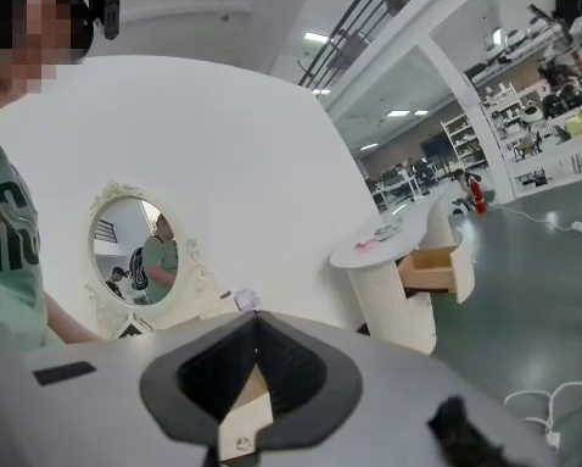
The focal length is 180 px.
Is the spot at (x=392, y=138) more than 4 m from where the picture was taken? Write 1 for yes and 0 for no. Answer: 1
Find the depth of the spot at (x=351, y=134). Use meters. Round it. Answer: Depth: 5.1 m.
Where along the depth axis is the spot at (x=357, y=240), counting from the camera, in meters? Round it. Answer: It's 1.1 m away.
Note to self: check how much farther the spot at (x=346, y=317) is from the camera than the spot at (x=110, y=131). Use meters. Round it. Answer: The spot at (x=346, y=317) sits 0.6 m further back.
